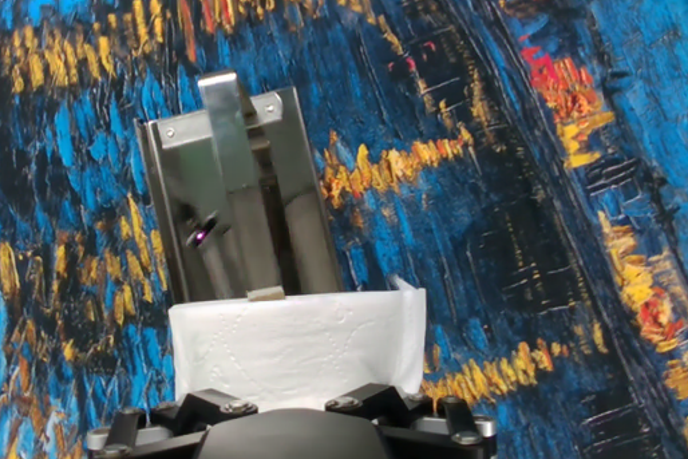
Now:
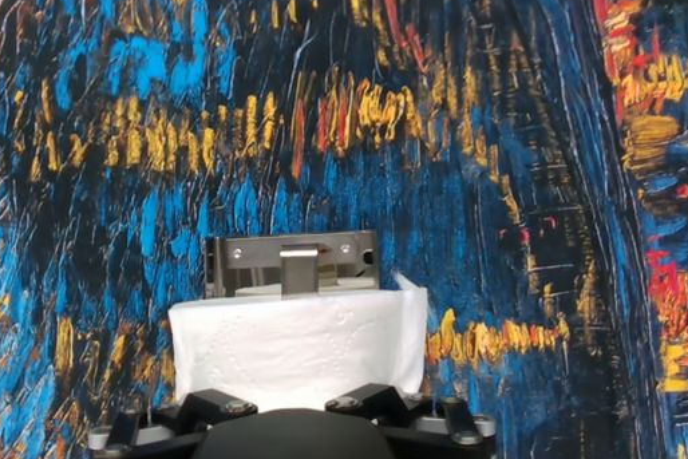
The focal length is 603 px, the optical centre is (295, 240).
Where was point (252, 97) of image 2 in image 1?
[137, 0]
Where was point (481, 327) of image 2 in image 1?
[393, 153]
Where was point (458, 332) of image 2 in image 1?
[373, 163]
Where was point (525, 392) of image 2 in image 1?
[448, 201]
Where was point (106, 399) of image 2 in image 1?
[59, 309]
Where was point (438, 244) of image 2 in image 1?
[336, 89]
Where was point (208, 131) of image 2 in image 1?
[102, 40]
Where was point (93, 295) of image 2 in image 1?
[25, 214]
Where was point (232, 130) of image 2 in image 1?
[124, 33]
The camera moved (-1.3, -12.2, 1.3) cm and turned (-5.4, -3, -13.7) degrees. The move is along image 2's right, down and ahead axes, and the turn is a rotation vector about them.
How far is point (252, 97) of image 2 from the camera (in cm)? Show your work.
Same point in image 1: (137, 0)
Lens distortion: small
Corrected for the turn = (137, 0) rotated by (5.4, 3, 13.7) degrees = (234, -94)
Parallax in y = -94 - 97 = -191 px
Pixels from centre = -94 - 240 = -334 px
Depth = (focal length * move down - pixels from centre * move ahead) / parallax = (603 * (-12.2) - (-334) * 1.3) / (-191) = (-7356.6 - (-434.2)) / (-191) = -6922.4 / (-191) = 36.2 cm
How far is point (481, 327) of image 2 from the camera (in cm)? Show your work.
Same point in image 1: (393, 153)
Lens distortion: small
Corrected for the turn = (393, 153) rotated by (5.4, 3, 13.7) degrees = (453, 124)
Parallax in y = 124 - 327 = -203 px
Pixels from centre = 124 - 240 = -116 px
Depth = (focal length * move down - pixels from centre * move ahead) / parallax = (603 * (-12.2) - (-116) * 1.3) / (-203) = (-7356.6 - (-150.8)) / (-203) = -7205.8 / (-203) = 35.5 cm
